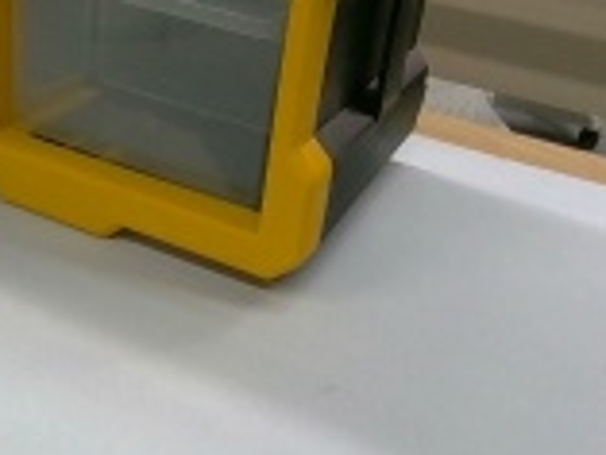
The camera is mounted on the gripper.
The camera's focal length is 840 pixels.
Query: I'd like to know which is nearer the camera: point <79, 82> or point <225, 360>.
Result: The closer one is point <225, 360>.
Query: How much more depth does point <546, 13> have than point <306, 217>? No need to be exact.
Result: Roughly 108 cm farther from the camera.
Query: distance camera point <360, 9>
No need to be exact.
Result: The camera is 29 cm from point <360, 9>.
Query: How long would a straight line from point <306, 217> to point <210, 179> be? No need to be exact.
Result: Roughly 4 cm.
Query: Point <210, 179> closer than 10 cm to the lens?
Result: Nope.
